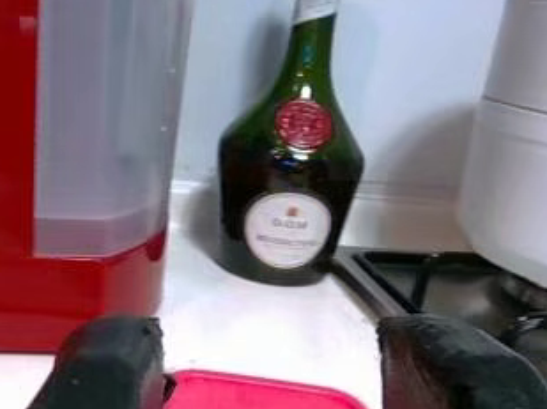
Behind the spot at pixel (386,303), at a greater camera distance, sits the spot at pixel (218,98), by 9 cm.
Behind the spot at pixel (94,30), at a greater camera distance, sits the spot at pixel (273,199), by 15 cm.
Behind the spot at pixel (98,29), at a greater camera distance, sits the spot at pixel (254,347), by 8 cm.
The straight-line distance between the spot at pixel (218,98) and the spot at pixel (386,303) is 20 cm.
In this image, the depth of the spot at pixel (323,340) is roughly 40 cm.
